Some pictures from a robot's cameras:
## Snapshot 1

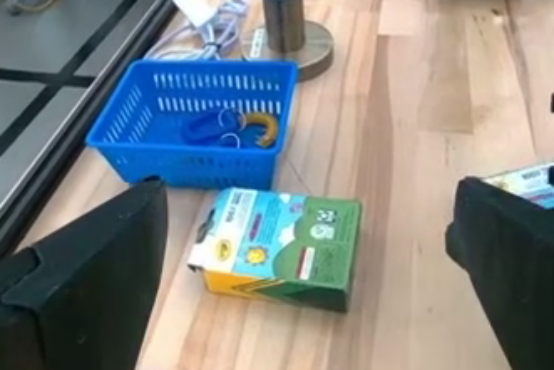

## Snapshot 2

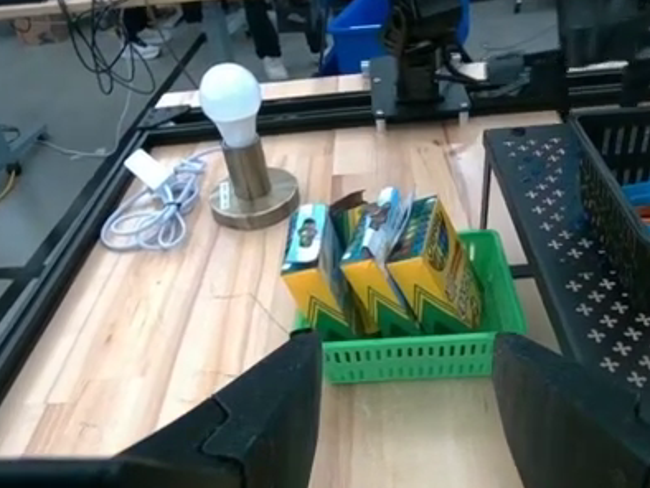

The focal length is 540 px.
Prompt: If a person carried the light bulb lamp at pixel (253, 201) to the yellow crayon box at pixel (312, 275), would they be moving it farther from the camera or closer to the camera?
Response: Closer.

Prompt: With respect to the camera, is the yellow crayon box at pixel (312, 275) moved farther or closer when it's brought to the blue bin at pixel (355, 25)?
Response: Farther.

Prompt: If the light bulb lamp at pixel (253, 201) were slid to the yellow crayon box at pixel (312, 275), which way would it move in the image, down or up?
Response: Down.

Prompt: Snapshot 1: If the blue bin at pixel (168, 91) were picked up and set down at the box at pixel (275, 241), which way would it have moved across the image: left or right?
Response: Right.

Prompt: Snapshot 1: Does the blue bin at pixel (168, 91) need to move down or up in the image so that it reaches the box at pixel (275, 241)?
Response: Down.

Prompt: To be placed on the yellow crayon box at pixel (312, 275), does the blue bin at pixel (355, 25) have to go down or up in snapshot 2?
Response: Down.

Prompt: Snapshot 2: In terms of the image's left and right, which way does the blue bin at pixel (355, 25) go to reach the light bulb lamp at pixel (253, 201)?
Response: Left.

